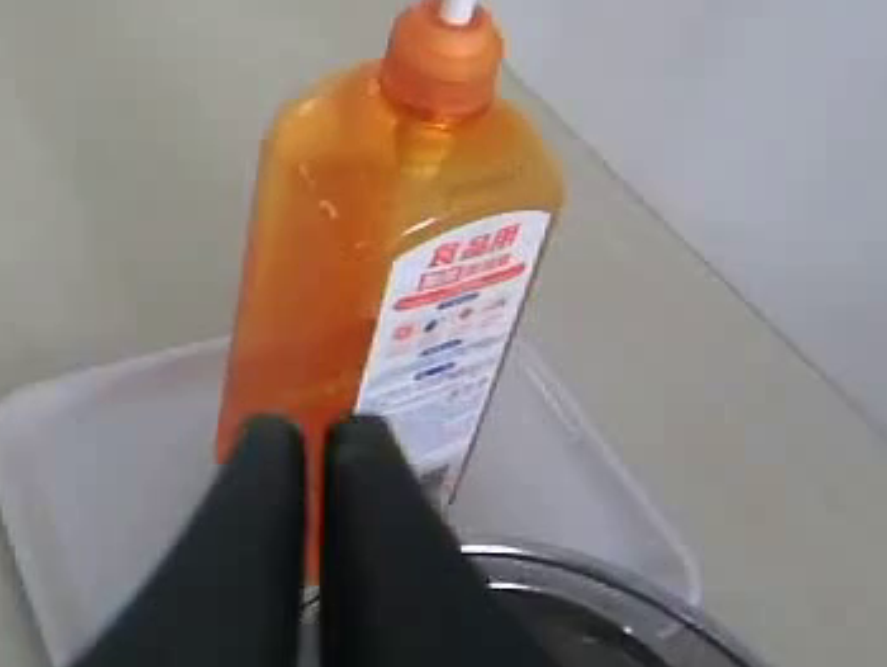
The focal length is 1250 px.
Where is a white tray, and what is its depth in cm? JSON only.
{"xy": [100, 460], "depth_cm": 53.2}
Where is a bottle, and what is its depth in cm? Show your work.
Pixel: (409, 194)
Endpoints: (262, 154), (538, 256)
Apparent size = √((538 - 262)² + (256 - 154)²) = 294 px
Real size ≈ 9.9 cm
Distance = focal length · real size / apparent size = 1250 · 9.9 / 294 = 42.1 cm
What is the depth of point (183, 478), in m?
0.533
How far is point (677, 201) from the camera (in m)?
0.720
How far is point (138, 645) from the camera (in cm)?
7.8
